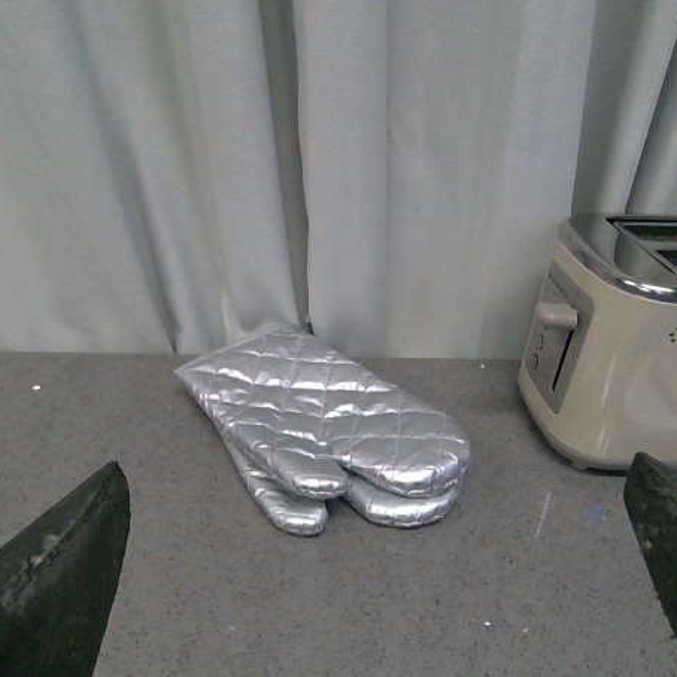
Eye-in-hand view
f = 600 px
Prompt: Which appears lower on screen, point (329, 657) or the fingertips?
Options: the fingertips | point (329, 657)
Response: point (329, 657)

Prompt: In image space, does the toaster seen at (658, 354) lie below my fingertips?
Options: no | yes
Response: no

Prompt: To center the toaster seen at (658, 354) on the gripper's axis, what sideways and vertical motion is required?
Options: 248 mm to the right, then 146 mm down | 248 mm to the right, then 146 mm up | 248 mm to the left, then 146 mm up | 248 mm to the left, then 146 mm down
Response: 248 mm to the right, then 146 mm down

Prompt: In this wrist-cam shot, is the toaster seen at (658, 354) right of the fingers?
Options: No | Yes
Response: Yes

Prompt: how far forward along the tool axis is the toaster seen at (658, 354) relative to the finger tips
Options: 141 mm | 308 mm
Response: 308 mm

